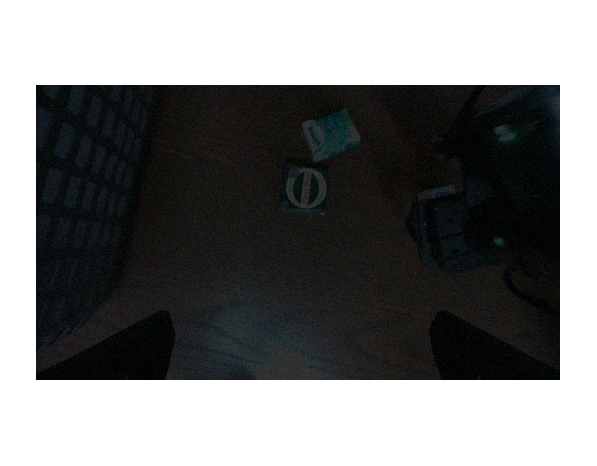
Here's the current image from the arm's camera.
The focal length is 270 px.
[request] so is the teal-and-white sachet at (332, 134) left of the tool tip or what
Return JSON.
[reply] {"estimate": false}
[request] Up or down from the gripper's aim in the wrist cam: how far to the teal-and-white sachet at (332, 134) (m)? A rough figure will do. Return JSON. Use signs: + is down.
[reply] {"down_m": -0.03}
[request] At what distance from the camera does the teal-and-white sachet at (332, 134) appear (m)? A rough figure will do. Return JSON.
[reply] {"estimate_m": 0.36}
